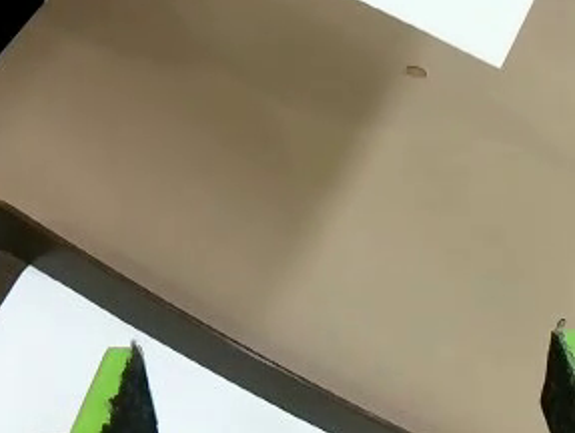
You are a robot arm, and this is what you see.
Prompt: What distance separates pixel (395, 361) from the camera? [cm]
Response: 42.6 centimeters

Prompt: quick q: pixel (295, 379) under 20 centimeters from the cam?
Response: Nope

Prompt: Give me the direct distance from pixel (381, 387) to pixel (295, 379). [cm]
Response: 6.4 centimeters

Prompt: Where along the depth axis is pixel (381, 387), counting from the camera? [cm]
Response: 42.0 centimeters

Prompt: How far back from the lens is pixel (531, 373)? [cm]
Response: 44.0 centimeters

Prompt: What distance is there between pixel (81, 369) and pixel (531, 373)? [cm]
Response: 27.4 centimeters

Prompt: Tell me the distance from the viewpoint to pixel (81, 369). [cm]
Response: 38.3 centimeters

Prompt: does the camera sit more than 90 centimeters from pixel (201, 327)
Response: Nope

